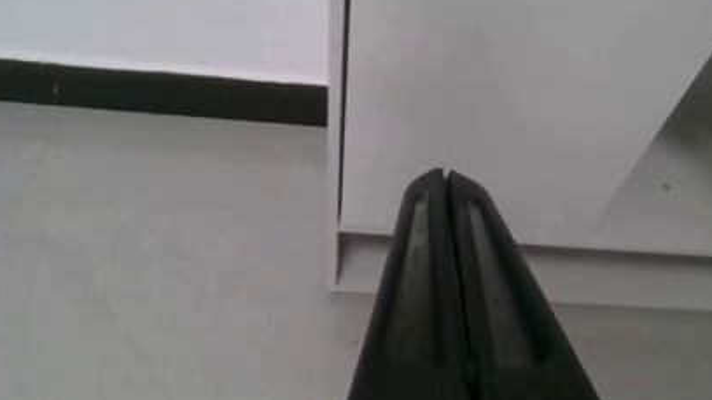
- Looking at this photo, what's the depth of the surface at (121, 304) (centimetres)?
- Approx. 65.0 centimetres
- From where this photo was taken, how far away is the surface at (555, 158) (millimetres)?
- Approx. 463 millimetres
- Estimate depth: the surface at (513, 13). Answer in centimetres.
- Approx. 35.9 centimetres
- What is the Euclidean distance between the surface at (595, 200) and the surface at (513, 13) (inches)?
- Approx. 8.7 inches
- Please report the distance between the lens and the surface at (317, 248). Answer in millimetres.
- Approx. 702 millimetres
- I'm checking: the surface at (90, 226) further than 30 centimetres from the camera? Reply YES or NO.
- YES
